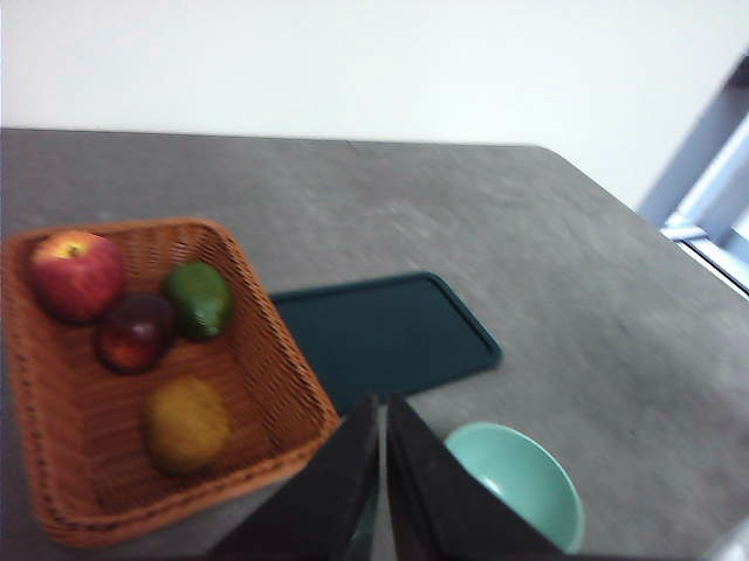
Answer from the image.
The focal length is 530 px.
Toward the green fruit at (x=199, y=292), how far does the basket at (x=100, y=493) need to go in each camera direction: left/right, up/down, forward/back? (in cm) right: 3.4 cm; up: 13.6 cm; forward: 9.8 cm
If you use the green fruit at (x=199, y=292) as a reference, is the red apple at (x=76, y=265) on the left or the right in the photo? left
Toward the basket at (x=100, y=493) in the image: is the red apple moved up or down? down
